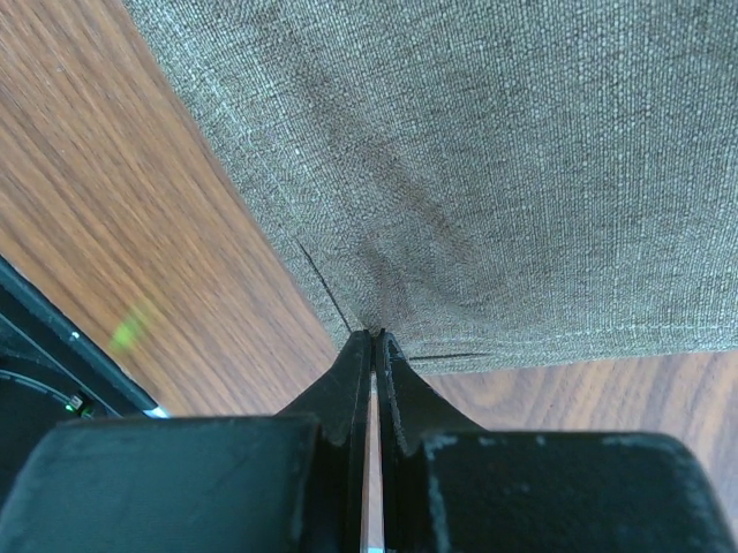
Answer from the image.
Say the depth of the cloth at [519, 150]. Give it in mm. No need to be exact. 116 mm or so.
Give the depth of the point at [363, 409] relative to the camera. Give it in mm. No need to be exact. It's roughly 85 mm from the lens.
What is the distance between the camera and the point at [55, 328] in mm? No need to be exact. Looks like 205 mm.
which one is more distant the point at [600, 72] or the point at [654, 409] The point at [654, 409], I'd say.
Along the viewing direction, how far away is the point at [203, 451] in mm? No need to be exact. Depth: 32 mm.
how far away is the point at [59, 269] from the camera in this shot
Give it in mm. No need to be exact. Roughly 180 mm from the viewpoint.
depth from camera for the point at [582, 414]
Give it in mm. No need to be exact. 190 mm.
